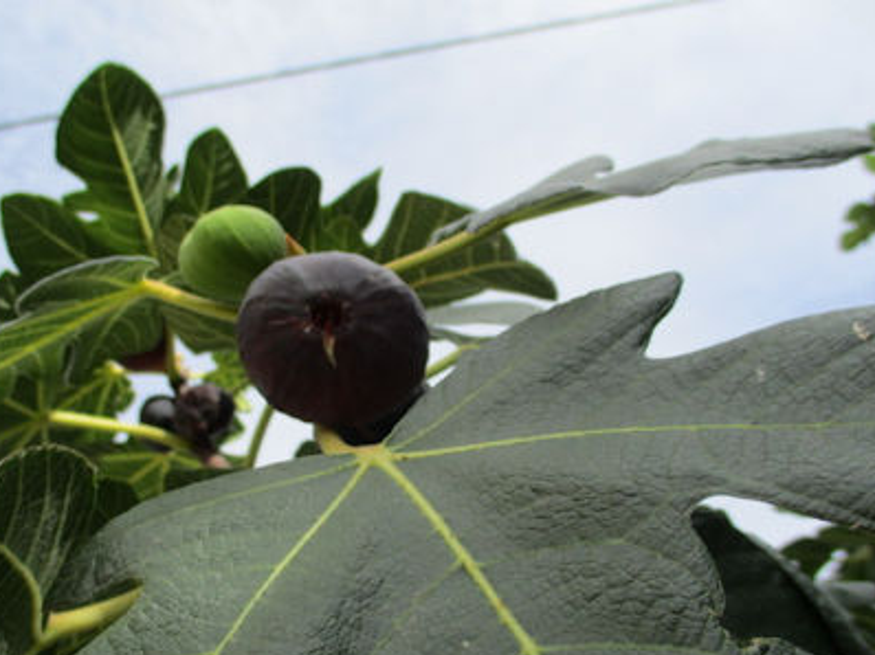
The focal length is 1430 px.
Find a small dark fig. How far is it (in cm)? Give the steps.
Location: (333, 339)
Opposite edges: (238, 313), (425, 365)
Apparent size = √((425 − 238)² + (365 − 313)²) = 194 px
Physical size ≈ 5.1 cm
Depth = focal length × physical size ÷ apparent size = 1430 × 5.1 ÷ 194 = 37.6 cm
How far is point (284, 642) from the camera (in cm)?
30.3
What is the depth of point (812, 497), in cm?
29.7
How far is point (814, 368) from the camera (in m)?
0.31
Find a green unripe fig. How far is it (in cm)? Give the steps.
Location: (229, 251)
Opposite edges: (185, 280), (275, 220)
Apparent size = √((275 − 185)² + (280 − 220)²) = 108 px
Physical size ≈ 3.1 cm
Depth = focal length × physical size ÷ apparent size = 1430 × 3.1 ÷ 108 = 41.0 cm
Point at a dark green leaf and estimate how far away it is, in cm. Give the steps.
Location: (667, 174)
Opposite edges: (438, 236), (865, 135)
Apparent size = √((865 − 438)² + (236 − 135)²) = 439 px
Physical size ≈ 11.7 cm
Depth = focal length × physical size ÷ apparent size = 1430 × 11.7 ÷ 439 = 38.1 cm
